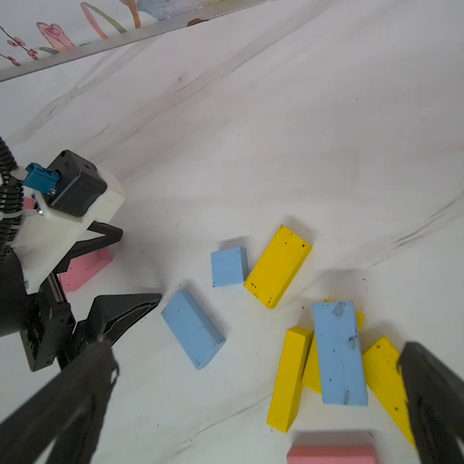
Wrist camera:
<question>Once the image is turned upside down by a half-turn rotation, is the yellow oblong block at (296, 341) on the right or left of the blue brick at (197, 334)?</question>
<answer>left</answer>
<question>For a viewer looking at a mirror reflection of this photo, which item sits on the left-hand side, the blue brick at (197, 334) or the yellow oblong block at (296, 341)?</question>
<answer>the yellow oblong block</answer>
